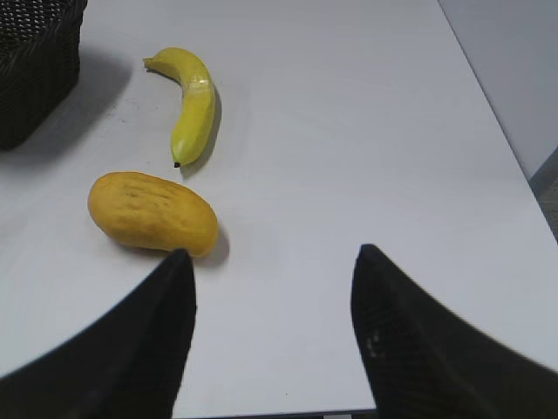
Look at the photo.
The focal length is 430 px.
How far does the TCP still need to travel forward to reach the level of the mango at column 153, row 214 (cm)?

roughly 19.8 centimeters

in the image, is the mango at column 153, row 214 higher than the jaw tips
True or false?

true

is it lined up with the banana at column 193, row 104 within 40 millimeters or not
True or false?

false

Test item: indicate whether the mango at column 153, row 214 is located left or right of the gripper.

left

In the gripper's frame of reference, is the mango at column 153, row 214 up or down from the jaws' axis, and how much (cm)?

down by 7.9 centimeters

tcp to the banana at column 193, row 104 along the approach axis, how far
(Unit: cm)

roughly 33.4 centimeters

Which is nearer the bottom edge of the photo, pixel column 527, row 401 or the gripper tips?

pixel column 527, row 401

